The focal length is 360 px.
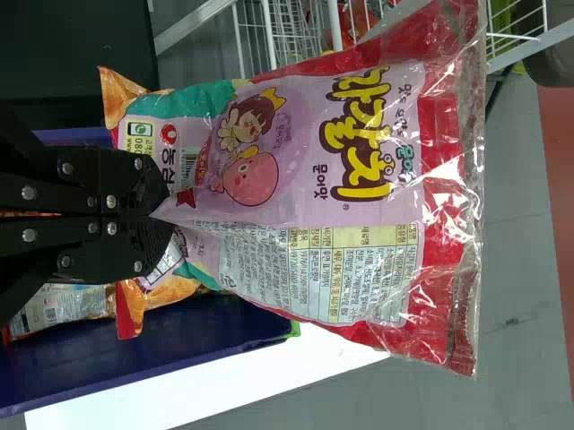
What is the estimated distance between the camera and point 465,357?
6.19 inches

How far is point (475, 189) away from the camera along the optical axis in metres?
0.147

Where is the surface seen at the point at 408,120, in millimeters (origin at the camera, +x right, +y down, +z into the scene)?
(47, -37, 142)

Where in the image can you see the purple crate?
(198, 354)

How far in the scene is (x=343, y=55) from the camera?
18.4 cm

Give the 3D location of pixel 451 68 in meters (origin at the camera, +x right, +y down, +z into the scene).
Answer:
(0.067, -0.060, 0.145)

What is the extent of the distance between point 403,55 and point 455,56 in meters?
0.025

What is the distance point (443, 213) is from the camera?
0.145 metres

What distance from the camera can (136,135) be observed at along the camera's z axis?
188 millimetres

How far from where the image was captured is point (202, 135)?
0.192 m

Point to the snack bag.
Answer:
[296, 171]

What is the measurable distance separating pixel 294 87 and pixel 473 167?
85 millimetres

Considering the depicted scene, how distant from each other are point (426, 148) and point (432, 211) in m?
0.026

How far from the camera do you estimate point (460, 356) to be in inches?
6.21

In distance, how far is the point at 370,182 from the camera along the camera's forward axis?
0.452 feet

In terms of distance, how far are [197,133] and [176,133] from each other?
11mm
